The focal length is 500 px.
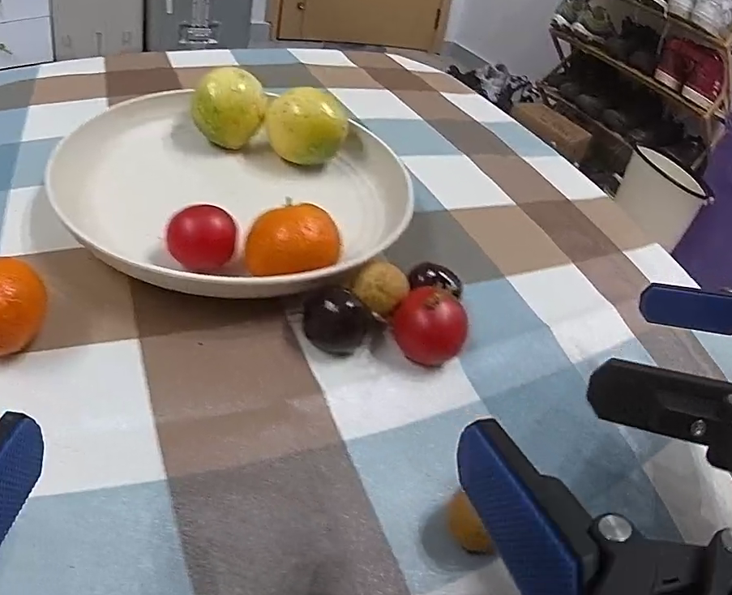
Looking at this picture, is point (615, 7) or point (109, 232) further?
point (615, 7)

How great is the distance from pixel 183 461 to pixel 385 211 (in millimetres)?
206

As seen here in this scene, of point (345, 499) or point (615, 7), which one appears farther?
point (615, 7)

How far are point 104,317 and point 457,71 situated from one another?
220.6 centimetres

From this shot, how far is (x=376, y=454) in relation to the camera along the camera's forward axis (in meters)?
0.218

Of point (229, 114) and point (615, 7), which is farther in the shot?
point (615, 7)

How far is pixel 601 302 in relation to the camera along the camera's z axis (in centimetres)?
34.6

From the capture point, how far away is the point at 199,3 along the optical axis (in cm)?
149.8

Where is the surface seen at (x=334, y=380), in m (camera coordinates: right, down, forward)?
(-0.015, 0.040, 0.238)

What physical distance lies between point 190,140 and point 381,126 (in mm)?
192

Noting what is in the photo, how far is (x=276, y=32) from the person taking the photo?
2270 mm

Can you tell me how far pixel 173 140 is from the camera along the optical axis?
35.0 cm

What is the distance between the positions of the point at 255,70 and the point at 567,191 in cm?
36.1

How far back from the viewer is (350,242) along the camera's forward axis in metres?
0.315

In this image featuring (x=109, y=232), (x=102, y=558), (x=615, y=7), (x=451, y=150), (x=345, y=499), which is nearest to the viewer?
(x=102, y=558)

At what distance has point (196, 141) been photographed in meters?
0.359

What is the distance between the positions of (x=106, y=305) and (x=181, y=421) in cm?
8.0

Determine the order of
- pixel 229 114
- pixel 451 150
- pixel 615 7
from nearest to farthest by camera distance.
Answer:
pixel 229 114 < pixel 451 150 < pixel 615 7

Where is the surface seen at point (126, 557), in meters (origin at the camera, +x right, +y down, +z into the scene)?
(-0.083, 0.099, 0.151)

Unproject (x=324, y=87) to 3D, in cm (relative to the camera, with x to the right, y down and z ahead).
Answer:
(-3.8, -22.8, 51.1)

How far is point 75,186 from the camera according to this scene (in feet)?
0.905

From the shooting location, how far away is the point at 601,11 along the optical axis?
1573 millimetres

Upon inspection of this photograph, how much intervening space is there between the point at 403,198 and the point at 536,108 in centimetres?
169.8
